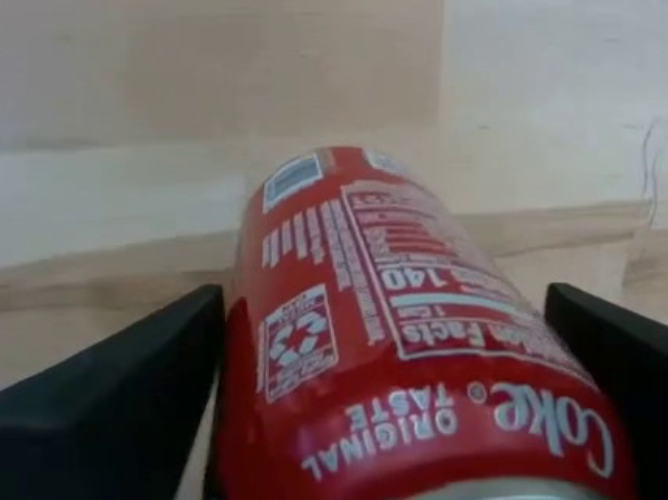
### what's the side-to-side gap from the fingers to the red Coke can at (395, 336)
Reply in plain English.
I'd say 0.5 cm to the left.

